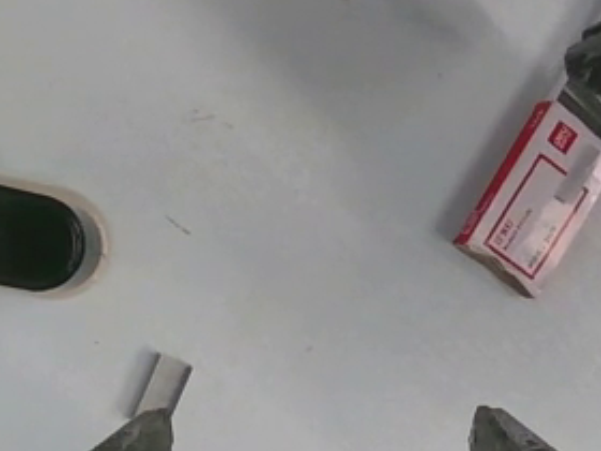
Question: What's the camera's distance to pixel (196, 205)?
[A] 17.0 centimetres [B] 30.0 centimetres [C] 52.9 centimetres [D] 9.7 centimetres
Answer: B

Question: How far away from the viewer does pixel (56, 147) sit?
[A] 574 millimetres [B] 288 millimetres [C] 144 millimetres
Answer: B

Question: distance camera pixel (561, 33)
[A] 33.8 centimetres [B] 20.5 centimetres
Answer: A

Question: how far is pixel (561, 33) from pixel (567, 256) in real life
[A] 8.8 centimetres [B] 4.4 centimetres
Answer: A

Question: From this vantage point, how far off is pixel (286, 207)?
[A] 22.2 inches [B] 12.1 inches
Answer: B

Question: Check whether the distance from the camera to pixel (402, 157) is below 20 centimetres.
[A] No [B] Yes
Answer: A

